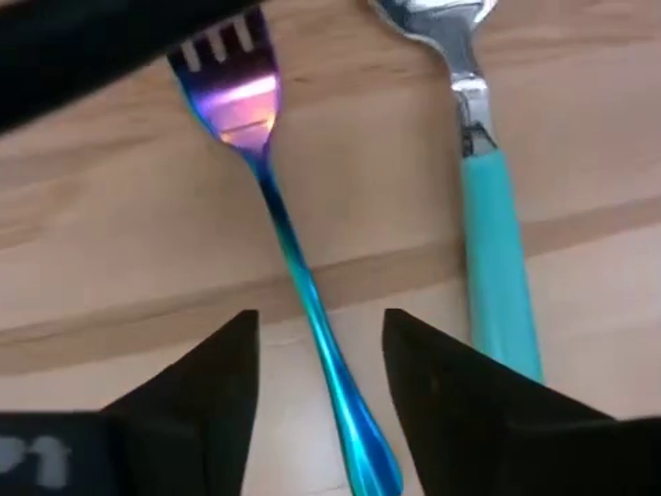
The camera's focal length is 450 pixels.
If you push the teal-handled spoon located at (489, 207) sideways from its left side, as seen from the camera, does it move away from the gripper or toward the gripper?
away from the gripper
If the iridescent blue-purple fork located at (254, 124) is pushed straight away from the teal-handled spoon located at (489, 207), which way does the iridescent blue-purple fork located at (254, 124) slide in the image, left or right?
left
